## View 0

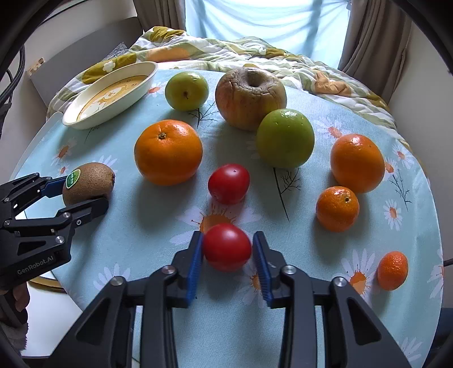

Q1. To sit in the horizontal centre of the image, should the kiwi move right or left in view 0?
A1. Right.

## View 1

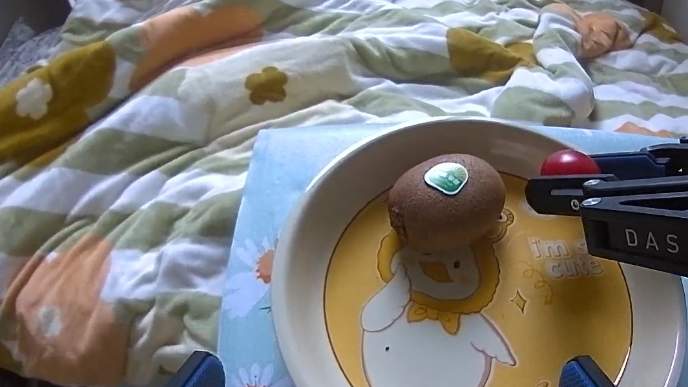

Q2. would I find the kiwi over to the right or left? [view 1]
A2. Right.

